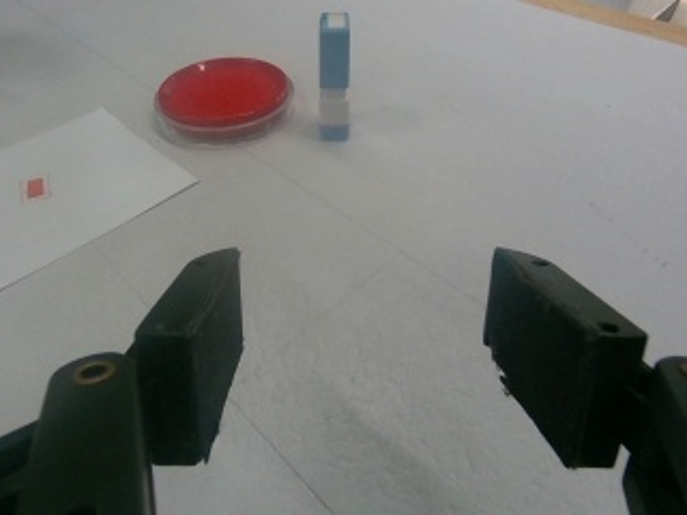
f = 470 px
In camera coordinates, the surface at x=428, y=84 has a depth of 0.30m.
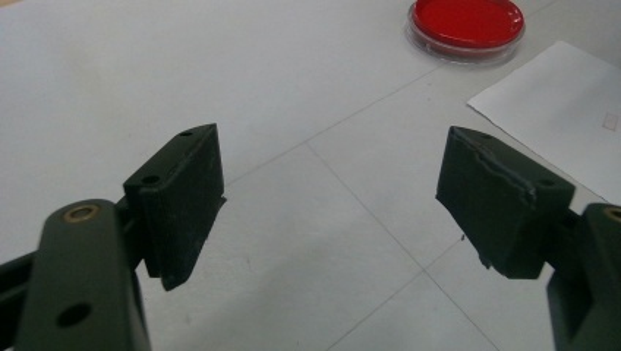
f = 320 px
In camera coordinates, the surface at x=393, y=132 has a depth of 0.18m.
